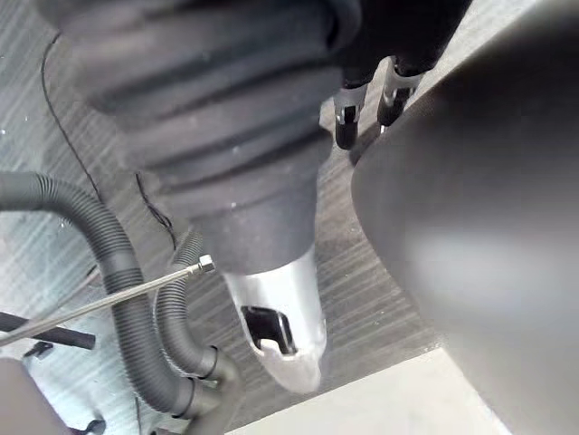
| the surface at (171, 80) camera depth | 4 cm. |
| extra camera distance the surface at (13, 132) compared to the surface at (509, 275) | 69 cm. |
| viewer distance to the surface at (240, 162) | 5 cm. |
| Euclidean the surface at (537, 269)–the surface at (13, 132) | 113 cm. |
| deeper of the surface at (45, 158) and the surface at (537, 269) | The surface at (45, 158). |
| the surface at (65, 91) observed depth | 71 cm. |
